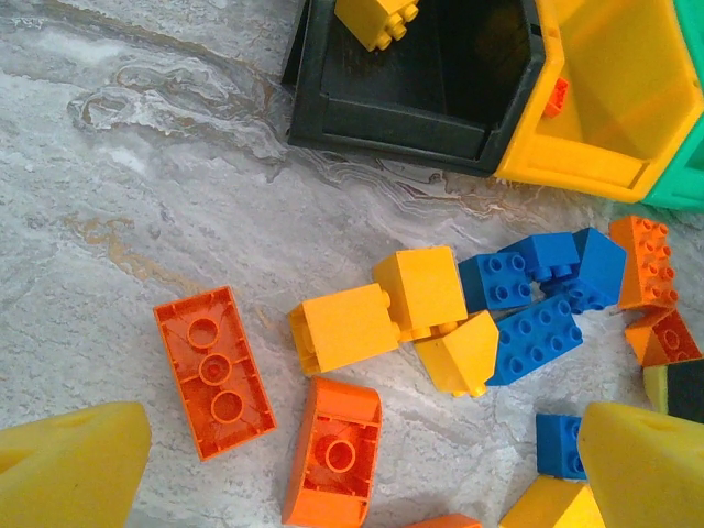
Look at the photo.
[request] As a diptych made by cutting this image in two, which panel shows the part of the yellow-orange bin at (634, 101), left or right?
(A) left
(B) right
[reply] B
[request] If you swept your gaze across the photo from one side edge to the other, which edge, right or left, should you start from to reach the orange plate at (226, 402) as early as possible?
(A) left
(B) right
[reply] A
